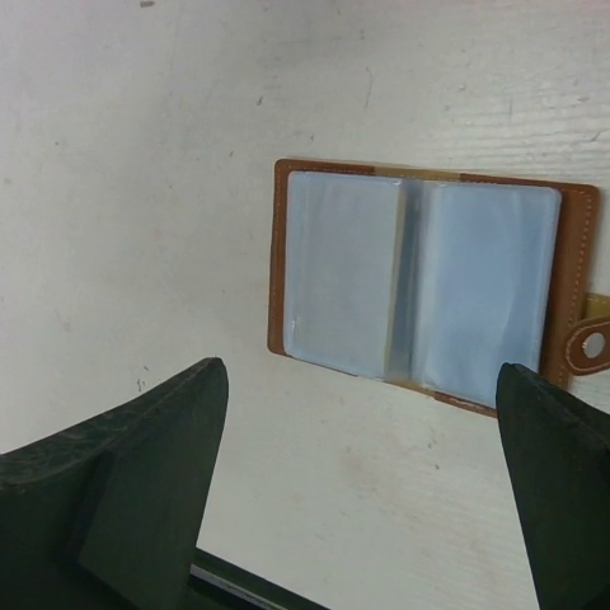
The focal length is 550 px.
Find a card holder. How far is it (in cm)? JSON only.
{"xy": [428, 261], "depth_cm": 25.1}
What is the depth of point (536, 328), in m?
0.222
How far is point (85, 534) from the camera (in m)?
0.075
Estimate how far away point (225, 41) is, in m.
0.292
